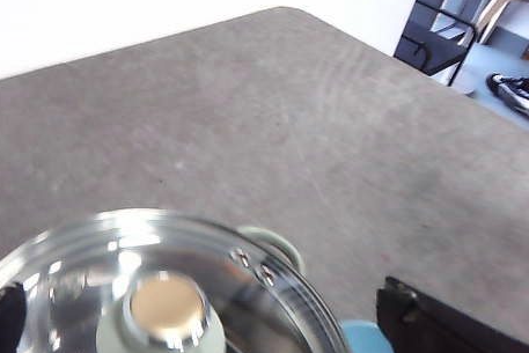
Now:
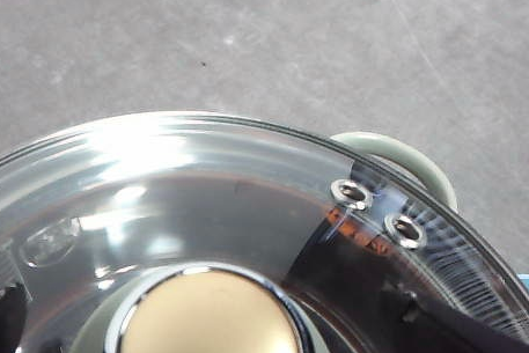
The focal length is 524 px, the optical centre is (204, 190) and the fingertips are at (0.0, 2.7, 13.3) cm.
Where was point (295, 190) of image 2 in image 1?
[214, 256]
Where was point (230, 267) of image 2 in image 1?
[179, 279]
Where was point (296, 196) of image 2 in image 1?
[214, 259]
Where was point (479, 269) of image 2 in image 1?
[308, 301]
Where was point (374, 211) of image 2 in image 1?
[251, 265]
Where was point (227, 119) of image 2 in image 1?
[176, 217]
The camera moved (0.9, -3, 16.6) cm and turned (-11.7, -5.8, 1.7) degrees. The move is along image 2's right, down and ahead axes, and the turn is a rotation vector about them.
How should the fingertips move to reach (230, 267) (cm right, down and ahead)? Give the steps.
In image 1: (179, 279)
Lens distortion: small
With the camera's turn undone = (179, 279) rotated by (11.7, 5.8, -1.7) degrees = (233, 171)
Disparity in y = 171 - 267 = -96 px
Pixels from centre = 171 - 190 = -19 px
Depth = (focal length · move down - pixels from centre · move ahead) / disparity = (524 · (-3) - (-19) · 16.6) / (-96) = (-1572 - (-315.4)) / (-96) = -1256.6 / (-96) = 13.1 cm
Right of the camera = (x - centre x) · depth / focal length = (230 - 204) · 13.1 / 524 = 0.6 cm
Down from the camera = (y - centre y) · depth / focal length = (267 - 190) · 13.1 / 524 = 1.9 cm
From the fingertips = (right, down, depth) - fingertips = (0.6, 1.9, 13.1) - (0.0, 2.7, 13.3) = (0.6, -0.8, -0.2) cm
Would closing now pinch that exact spot? yes
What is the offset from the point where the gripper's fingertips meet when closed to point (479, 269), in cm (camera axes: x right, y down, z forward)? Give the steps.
In image 1: (308, 301)
Lens distortion: small
With the camera's turn undone = (308, 301) rotated by (11.7, 5.8, -1.7) degrees = (363, 190)
Disparity in x = 363 - 479 = -116 px
Pixels from centre = 363 - 204 = 159 px
Depth = (focal length · move right - pixels from centre · move ahead) / disparity = (524 · 0.9 - 159 · 16.6) / (-116) = (471.6 - 2639.4) / (-116) = -2167.8 / (-116) = 18.7 cm
Right of the camera = (x - centre x) · depth / focal length = (479 - 204) · 18.7 / 524 = 9.8 cm
Down from the camera = (y - centre y) · depth / focal length = (269 - 190) · 18.7 / 524 = 2.8 cm
From the fingertips = (right, down, depth) - fingertips = (9.8, 2.8, 18.7) - (0.0, 2.7, 13.3) = (9.8, 0.1, 5.4) cm
Would closing now pinch that exact spot? no
